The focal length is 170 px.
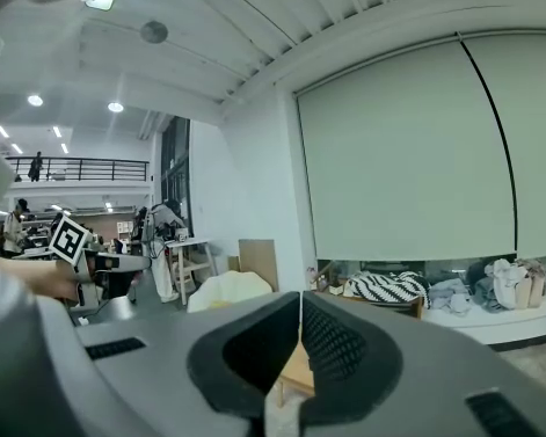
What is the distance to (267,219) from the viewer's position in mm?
1927

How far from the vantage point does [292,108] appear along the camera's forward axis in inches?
67.30

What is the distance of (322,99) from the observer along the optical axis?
1.529 metres

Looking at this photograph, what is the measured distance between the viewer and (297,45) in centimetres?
132.4

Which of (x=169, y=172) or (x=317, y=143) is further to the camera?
(x=169, y=172)

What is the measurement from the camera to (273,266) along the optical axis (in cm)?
190.7

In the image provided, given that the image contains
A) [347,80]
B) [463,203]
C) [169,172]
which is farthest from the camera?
[169,172]

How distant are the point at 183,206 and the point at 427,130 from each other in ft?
15.845

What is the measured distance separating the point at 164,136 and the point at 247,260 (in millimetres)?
6214

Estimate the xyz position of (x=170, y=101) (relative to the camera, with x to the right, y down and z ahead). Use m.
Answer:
(-1.342, -1.435, 1.853)

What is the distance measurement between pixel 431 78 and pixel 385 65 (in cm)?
44.1

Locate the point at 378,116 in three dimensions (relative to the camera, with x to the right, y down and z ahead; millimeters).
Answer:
(879, -880, 1186)

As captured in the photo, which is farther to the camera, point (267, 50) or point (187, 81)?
point (187, 81)

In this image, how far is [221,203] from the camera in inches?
100.43

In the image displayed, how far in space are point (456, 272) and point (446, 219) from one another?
0.770m

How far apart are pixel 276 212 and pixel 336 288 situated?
3.193 feet

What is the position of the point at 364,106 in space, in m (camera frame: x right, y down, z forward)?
(0.792, -1.015, 1.254)

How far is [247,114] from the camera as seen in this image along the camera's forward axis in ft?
6.731

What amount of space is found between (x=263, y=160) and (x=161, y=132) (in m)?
6.233

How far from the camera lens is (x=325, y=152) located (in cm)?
158.8

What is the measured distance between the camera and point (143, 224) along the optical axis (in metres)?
2.047

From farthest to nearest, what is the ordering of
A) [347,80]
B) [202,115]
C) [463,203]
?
[202,115] > [347,80] > [463,203]

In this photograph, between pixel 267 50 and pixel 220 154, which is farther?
pixel 220 154
